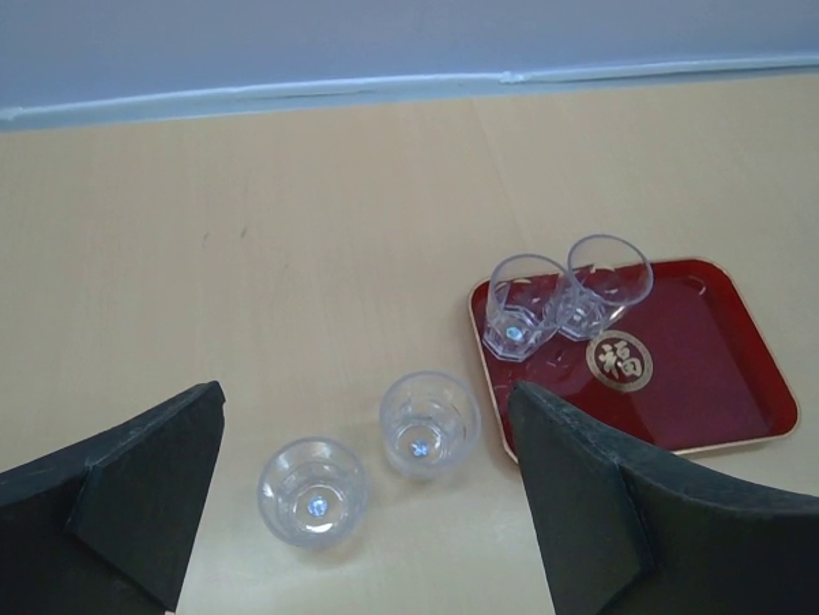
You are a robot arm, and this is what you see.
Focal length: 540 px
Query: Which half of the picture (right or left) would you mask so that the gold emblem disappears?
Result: Right.
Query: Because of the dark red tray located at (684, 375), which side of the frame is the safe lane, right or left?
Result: Left.
